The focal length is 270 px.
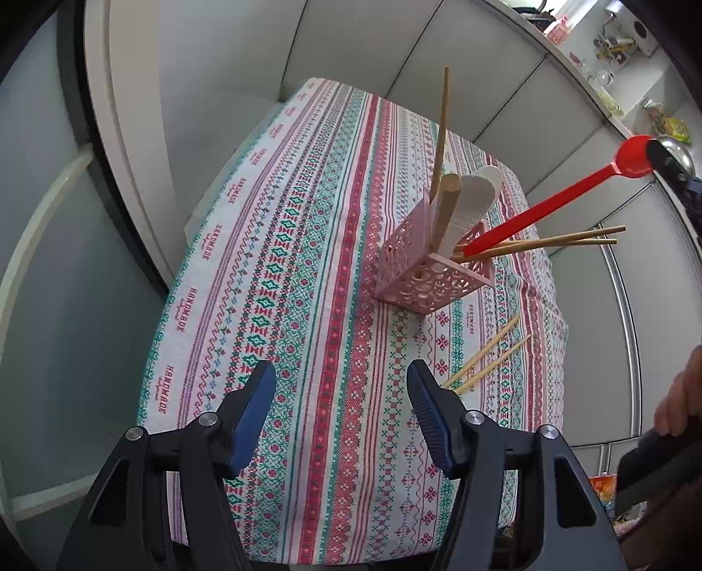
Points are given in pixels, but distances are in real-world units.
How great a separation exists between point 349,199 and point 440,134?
15.6 cm

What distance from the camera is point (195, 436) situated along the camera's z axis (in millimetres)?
62

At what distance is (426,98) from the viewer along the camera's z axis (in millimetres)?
776

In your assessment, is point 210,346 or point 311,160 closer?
point 210,346

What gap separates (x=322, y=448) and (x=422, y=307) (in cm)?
17.4

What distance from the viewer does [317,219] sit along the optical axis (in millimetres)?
293

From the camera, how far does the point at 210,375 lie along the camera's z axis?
0.648ft

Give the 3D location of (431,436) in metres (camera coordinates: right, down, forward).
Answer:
(0.030, 0.048, 0.079)

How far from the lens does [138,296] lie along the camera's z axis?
0.280m

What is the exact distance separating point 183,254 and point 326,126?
0.303 metres

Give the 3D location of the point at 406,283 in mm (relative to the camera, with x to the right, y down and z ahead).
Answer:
(58, -12, 242)

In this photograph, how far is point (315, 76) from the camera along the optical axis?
764 millimetres

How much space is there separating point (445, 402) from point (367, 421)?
16.9 cm

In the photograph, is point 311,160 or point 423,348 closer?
point 423,348

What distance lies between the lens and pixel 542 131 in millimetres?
725

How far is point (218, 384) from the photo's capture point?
0.197 meters

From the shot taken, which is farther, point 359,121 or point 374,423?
point 359,121

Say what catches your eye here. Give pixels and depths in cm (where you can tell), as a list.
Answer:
- white spatula [476, 197]: 19.5 cm
- red spoon [539, 206]
- wooden handle [447, 206]
- patterned tablecloth [307, 263]: 26.8 cm
- pink lattice utensil holder [432, 281]: 22.8 cm
